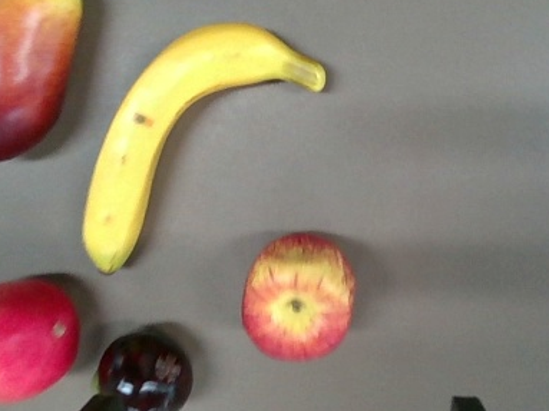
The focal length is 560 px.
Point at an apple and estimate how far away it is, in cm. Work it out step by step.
Location: (298, 294)
Edges: (298, 234), (298, 360)
Size in the image = 360 - 234 = 126 px
Physical size ≈ 7.6 cm
Distance from the camera = focal length · physical size / size in the image = 560 · 7.6 / 126 = 33.8 cm
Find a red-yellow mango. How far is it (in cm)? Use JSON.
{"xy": [9, 60], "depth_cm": 30.6}
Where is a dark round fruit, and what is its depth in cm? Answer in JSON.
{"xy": [142, 377], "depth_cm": 34.0}
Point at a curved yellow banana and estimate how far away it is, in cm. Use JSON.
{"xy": [166, 125], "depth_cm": 32.8}
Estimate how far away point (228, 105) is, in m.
0.36
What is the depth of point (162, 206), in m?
0.37
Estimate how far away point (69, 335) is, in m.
0.35
